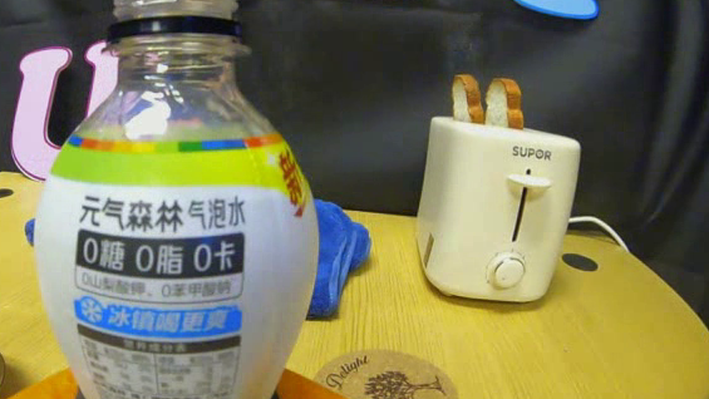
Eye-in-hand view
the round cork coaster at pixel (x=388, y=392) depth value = 8.8 inches
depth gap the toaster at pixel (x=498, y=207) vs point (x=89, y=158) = 10.7 inches
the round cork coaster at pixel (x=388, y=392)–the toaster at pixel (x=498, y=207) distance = 7.4 inches
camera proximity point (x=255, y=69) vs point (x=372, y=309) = point (x=372, y=309)
